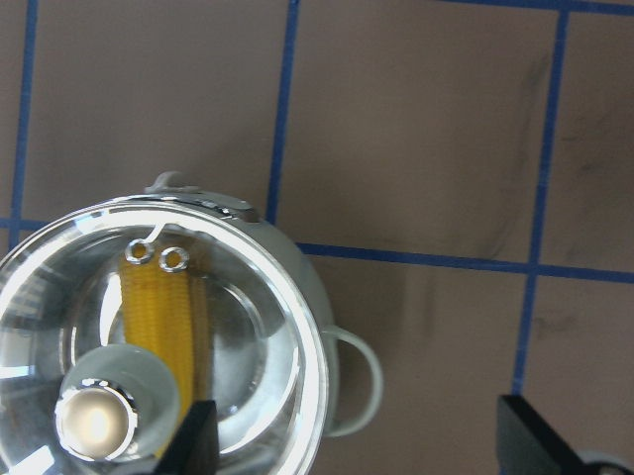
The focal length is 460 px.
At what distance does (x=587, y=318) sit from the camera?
1.307 feet

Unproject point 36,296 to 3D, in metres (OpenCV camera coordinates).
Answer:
(-0.181, 0.039, 0.289)

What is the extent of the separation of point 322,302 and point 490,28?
276mm

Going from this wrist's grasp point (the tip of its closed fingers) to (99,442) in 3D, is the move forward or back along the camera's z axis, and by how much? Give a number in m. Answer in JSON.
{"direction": "forward", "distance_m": 0.056}

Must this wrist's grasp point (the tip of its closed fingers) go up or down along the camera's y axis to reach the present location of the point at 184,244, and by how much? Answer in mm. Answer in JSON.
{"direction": "up", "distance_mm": 53}

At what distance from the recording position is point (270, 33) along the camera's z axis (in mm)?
398

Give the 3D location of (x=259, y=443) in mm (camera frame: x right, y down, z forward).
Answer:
(-45, 149, 325)

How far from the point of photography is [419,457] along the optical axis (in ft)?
1.340

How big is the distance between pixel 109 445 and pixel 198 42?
326 millimetres

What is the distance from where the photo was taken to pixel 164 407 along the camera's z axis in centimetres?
24.3

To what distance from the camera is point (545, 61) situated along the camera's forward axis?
1.282 ft

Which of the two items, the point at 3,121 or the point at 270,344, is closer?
the point at 270,344

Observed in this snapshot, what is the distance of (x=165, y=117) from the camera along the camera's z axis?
1.326 feet

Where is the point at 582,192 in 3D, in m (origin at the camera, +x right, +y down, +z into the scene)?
(0.224, -0.036, 0.394)

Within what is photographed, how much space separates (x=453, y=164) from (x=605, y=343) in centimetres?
20.6

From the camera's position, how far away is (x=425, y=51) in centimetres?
39.4

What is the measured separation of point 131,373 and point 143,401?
0.63 inches

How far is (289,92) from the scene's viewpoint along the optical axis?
40.0cm

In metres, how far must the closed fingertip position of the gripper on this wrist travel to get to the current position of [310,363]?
0.129

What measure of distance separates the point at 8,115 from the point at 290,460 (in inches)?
15.04

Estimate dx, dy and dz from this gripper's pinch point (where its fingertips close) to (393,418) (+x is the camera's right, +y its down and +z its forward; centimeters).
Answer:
(5.2, 10.4, 24.8)

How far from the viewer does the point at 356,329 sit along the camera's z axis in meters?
0.404

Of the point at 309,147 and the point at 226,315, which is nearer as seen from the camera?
the point at 226,315

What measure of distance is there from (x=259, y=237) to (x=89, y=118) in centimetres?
23.3

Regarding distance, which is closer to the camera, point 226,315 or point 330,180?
point 226,315
